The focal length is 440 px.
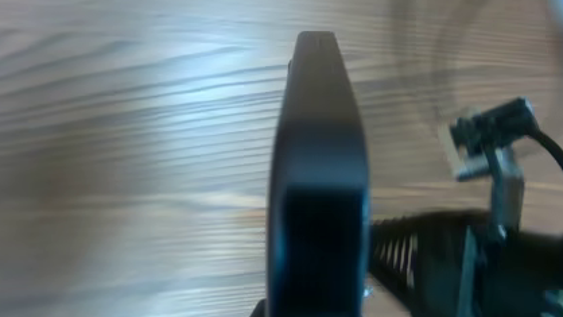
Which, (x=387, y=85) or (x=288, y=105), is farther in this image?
(x=387, y=85)

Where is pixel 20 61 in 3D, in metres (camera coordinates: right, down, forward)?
(-0.183, -0.068, 0.310)

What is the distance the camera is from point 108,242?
34.0 cm

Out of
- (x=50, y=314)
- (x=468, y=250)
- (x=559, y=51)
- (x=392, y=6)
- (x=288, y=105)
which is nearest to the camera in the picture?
(x=288, y=105)

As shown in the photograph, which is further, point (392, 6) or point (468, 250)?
point (392, 6)

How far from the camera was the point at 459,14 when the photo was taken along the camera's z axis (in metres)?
0.42

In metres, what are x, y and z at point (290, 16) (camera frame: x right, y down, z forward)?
(0.007, -0.119, 0.370)

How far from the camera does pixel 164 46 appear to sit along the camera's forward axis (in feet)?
1.11

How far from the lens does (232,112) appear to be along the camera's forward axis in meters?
0.36

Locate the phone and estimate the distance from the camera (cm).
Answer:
(321, 194), 5.1 cm

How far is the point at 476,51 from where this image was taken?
0.44 meters

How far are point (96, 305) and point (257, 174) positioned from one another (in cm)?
16.4

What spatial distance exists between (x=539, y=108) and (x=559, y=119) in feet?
0.11

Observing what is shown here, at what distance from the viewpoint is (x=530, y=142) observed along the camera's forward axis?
1.549 ft

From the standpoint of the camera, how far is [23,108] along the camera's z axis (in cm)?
31.3

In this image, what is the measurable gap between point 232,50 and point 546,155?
1.206 feet

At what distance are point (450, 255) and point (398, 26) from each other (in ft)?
0.81

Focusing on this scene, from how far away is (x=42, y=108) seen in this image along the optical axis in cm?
31.7
